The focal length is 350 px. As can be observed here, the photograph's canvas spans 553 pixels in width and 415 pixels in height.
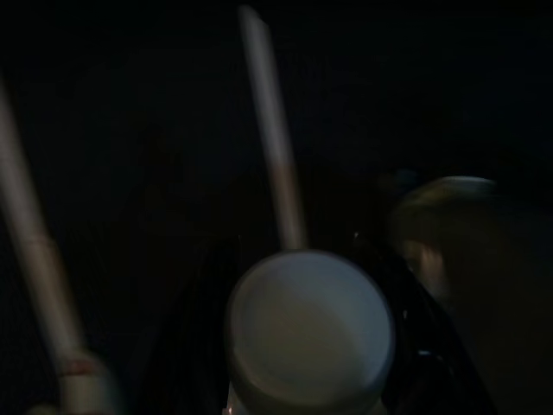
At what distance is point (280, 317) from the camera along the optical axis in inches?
2.85

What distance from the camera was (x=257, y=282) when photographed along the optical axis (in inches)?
3.06

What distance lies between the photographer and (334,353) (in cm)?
6.9

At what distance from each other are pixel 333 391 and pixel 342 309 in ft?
0.051

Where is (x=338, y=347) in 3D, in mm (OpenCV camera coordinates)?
(12, 28, 70)

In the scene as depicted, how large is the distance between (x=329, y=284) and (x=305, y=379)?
0.020 metres

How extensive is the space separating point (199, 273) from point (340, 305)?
33 mm

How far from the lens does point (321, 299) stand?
7.4 cm

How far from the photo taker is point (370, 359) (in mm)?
69

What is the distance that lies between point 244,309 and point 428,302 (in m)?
0.040

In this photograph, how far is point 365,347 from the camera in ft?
0.230

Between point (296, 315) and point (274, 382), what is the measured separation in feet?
0.044

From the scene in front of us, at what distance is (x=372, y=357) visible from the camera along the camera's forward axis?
0.069m

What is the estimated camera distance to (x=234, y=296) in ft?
0.257

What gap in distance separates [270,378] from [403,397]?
26 mm

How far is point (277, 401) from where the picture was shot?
6.8 cm

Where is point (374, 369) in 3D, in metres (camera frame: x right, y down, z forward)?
(0.019, 0.032, 0.069)

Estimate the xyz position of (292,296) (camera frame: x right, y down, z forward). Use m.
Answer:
(0.003, 0.019, 0.075)
